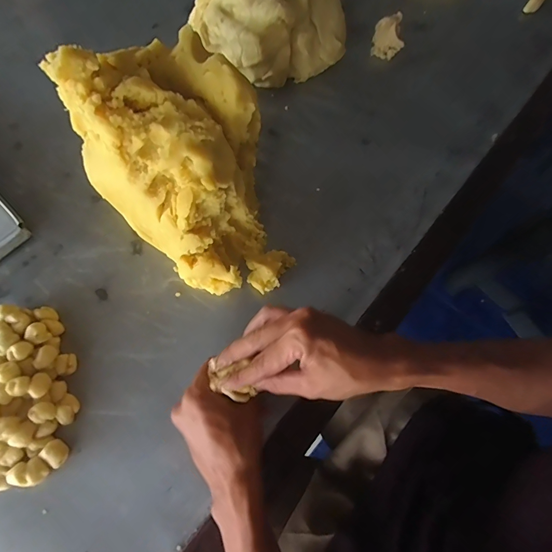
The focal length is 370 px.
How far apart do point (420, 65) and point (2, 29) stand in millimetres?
629

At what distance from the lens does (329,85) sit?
542 millimetres

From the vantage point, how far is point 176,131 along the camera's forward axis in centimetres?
32.8

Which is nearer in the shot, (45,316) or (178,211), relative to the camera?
(178,211)

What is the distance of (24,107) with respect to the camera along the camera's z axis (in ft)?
1.676

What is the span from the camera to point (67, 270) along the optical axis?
42.9cm

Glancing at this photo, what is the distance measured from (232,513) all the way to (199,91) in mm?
376

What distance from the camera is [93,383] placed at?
15.56 inches

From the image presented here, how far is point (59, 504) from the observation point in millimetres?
353

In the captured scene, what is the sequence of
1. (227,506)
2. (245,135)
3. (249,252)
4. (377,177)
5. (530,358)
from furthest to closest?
(377,177) → (249,252) → (245,135) → (530,358) → (227,506)

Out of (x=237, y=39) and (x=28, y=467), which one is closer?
(x=28, y=467)

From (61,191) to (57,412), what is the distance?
10.47 inches

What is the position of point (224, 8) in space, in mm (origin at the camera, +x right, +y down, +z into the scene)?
(-69, -362, 494)

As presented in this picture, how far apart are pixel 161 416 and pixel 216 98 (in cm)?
32.5

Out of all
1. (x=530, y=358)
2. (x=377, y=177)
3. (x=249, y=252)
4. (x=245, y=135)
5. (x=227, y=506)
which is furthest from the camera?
(x=377, y=177)

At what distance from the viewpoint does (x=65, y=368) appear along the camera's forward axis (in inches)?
15.19

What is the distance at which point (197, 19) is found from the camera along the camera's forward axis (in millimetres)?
529

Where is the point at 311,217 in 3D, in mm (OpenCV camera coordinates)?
(45, -74, 469)

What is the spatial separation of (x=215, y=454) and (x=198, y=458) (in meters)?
0.019

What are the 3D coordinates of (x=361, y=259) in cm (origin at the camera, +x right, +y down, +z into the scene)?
(10.4, -2.0, 45.2)

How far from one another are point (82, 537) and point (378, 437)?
33.9 centimetres

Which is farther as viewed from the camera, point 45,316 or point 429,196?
point 429,196

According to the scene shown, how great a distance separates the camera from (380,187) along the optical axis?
19.02 inches
